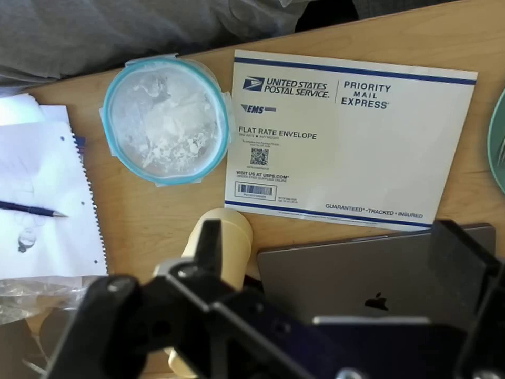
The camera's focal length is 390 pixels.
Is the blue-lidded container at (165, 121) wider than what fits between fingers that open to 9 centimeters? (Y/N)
Y
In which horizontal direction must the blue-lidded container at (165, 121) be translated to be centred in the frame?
Right
